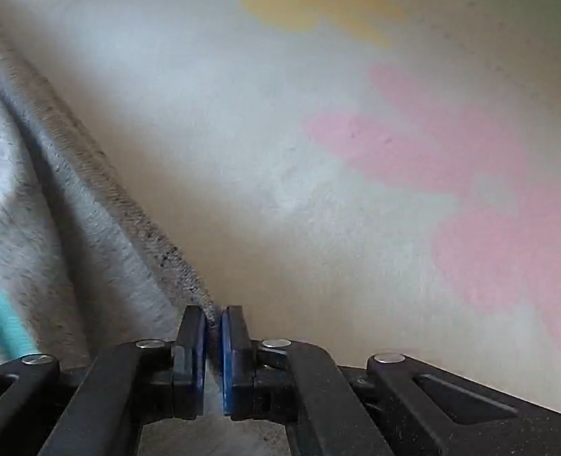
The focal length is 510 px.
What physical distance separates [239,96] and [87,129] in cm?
11.3

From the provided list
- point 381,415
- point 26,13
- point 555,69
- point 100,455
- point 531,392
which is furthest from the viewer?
point 555,69

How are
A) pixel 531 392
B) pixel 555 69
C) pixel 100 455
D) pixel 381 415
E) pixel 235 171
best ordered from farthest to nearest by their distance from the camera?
pixel 555 69, pixel 235 171, pixel 531 392, pixel 381 415, pixel 100 455

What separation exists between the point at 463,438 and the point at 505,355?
23.6 cm

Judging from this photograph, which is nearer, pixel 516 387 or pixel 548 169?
pixel 516 387

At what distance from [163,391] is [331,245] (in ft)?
0.697

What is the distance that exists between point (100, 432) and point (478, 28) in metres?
0.599

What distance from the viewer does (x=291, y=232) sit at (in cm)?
29.5

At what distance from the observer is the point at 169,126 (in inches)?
12.90

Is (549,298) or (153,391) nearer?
(153,391)

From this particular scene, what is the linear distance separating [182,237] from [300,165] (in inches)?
3.87

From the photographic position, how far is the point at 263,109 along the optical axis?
36.0 centimetres

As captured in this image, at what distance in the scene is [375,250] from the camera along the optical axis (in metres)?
0.301

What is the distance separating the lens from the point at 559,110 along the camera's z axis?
47.0 cm

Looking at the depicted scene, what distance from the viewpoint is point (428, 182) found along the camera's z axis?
0.351 m

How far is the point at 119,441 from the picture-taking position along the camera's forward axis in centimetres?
6.5

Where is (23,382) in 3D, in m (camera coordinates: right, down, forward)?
(-0.041, 0.026, 0.075)

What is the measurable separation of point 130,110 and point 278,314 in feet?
0.565

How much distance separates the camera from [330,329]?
10.28 inches

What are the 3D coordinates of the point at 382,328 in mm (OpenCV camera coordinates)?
(55, 53, 268)

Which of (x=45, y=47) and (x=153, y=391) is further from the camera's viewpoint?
(x=45, y=47)

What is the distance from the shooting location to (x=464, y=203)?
34.5 centimetres

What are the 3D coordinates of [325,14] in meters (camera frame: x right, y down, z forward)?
(0.048, -0.206, 0.471)
